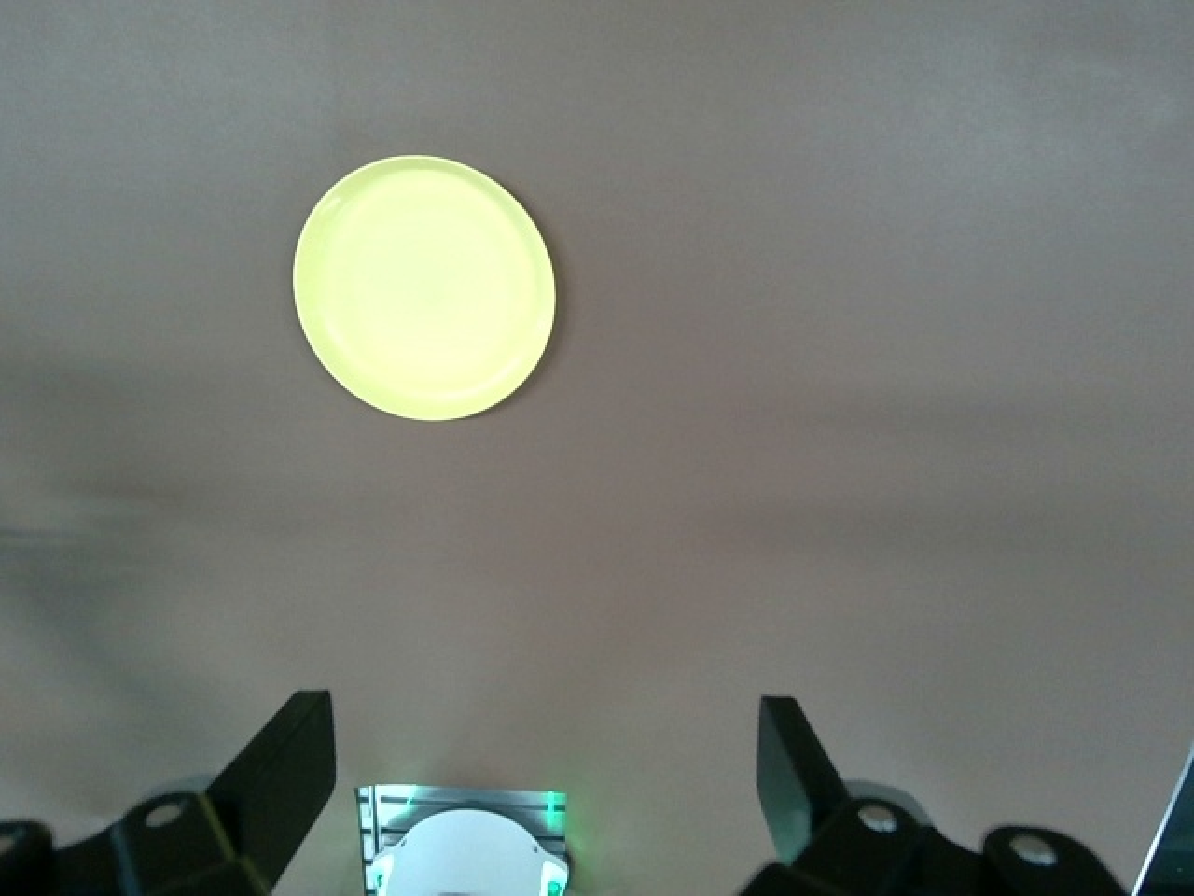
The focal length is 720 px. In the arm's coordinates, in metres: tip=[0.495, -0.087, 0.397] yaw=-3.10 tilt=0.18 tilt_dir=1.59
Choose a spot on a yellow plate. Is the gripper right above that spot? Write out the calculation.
Yellow plate: pixel (424, 284)
Going straight down, the gripper lands at: (584, 374)
Error right in the image ~ -0.115 m
Error up in the image ~ 0.068 m
Image right, in the arm's axes = (cos(yaw), sin(yaw)) = (cos(-3.10), sin(-3.10)) = (-0.999, -0.042)
Image up, in the arm's axes = (-sin(yaw), cos(yaw)) = (0.042, -0.999)
Move = error right * image right + error up * image up = -0.115 * (-0.999, -0.042) + 0.068 * (0.042, -0.999) = (0.118, -0.063) m
Goal = tip + move = (0.495, -0.087) + (0.118, -0.063) = (0.613, -0.150) m
Distance to move = sqrt(0.118**2 + (-0.063)**2) = 0.134 m
Lined up (within 0.02 m)? 0.134 >= 0.02, so no
